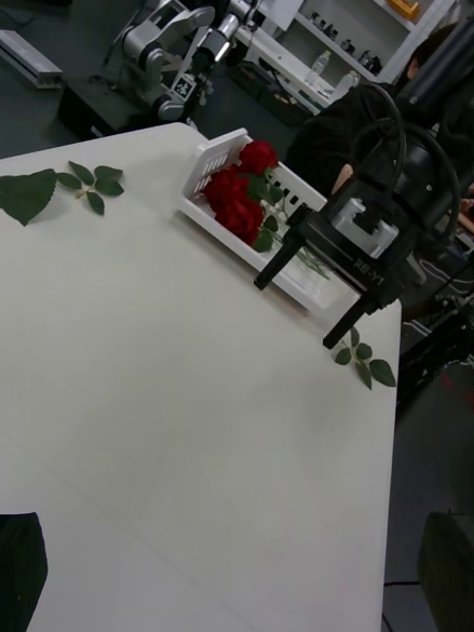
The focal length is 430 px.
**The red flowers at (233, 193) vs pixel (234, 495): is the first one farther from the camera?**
yes

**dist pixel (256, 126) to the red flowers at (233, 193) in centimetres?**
341

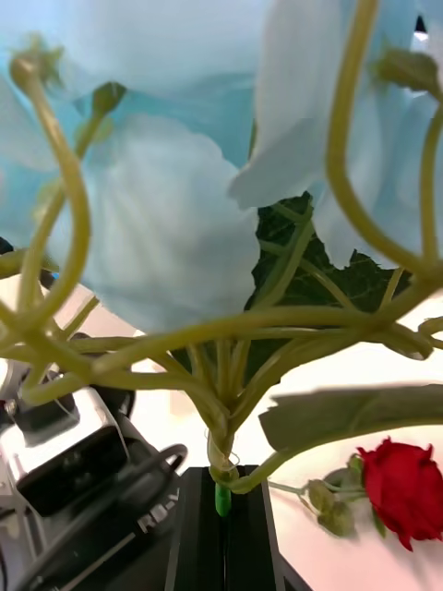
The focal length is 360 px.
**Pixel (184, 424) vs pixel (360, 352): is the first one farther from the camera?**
yes

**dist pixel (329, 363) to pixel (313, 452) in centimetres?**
12

